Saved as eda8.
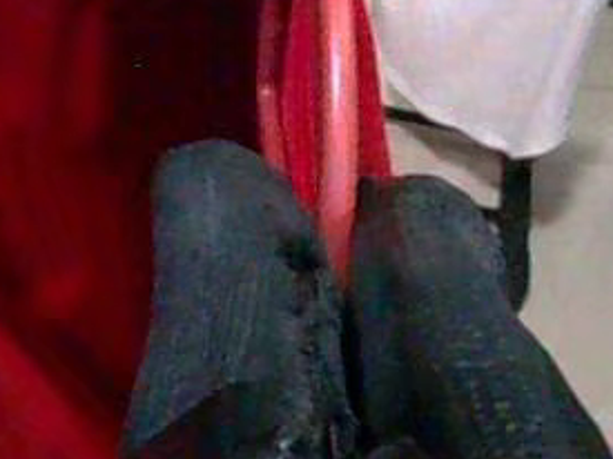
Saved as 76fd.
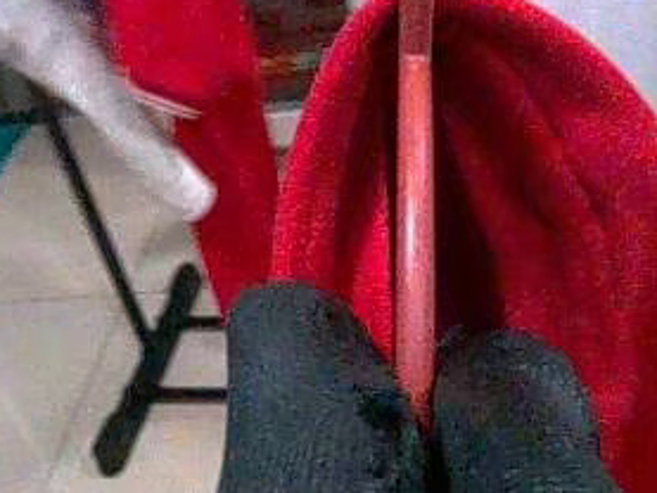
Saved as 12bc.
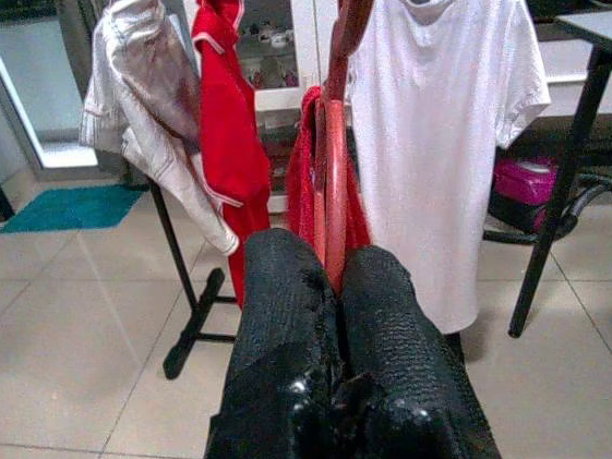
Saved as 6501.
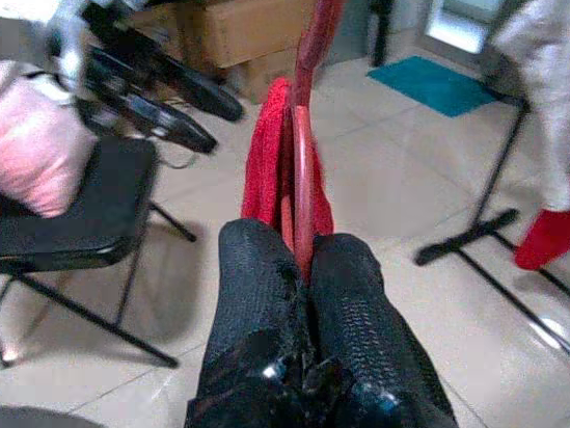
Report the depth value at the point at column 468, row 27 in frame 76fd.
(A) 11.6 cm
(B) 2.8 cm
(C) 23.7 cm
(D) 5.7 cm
A
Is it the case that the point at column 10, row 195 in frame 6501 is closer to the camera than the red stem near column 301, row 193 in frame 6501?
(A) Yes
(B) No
B
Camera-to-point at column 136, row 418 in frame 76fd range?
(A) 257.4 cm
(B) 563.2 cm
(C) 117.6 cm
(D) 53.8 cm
C
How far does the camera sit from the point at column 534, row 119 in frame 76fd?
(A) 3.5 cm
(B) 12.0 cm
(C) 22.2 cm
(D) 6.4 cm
B
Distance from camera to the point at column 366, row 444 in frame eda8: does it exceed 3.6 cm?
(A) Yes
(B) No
A
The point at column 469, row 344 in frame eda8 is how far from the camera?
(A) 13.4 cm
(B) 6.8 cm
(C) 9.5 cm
B
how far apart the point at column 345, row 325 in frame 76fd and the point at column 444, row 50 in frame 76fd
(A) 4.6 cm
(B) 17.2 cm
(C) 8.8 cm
A
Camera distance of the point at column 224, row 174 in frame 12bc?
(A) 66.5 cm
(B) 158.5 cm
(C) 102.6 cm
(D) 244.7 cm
A
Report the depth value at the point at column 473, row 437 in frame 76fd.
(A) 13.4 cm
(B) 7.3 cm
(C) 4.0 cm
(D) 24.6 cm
B
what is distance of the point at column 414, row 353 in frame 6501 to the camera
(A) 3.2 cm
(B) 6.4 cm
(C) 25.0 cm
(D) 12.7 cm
B
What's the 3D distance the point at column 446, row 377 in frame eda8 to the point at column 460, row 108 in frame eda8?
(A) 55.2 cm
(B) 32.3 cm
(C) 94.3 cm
C
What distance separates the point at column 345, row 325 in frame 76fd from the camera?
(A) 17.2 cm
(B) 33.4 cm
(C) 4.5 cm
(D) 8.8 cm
D
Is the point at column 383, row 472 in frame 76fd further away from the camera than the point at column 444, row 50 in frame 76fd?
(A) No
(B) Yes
A
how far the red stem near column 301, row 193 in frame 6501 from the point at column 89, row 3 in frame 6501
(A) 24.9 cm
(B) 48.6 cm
A
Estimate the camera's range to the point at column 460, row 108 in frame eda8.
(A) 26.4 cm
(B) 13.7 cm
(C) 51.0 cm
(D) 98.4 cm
D
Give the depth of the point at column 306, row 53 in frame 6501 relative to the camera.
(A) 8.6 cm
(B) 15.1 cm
A
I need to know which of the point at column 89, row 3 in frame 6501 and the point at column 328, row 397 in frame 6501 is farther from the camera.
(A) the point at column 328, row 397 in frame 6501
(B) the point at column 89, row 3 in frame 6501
B
